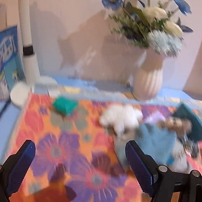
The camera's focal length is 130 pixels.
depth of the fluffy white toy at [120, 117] ~27.9 cm.
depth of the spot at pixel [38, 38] ~35.0 cm.
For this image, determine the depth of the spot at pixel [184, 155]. ~15.9 cm.
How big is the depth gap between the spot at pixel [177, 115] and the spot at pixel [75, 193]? ~4.6 cm.
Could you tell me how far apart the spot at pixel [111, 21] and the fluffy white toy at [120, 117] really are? ~28.0 cm.
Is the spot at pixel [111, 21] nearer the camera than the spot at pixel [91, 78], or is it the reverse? The spot at pixel [111, 21].
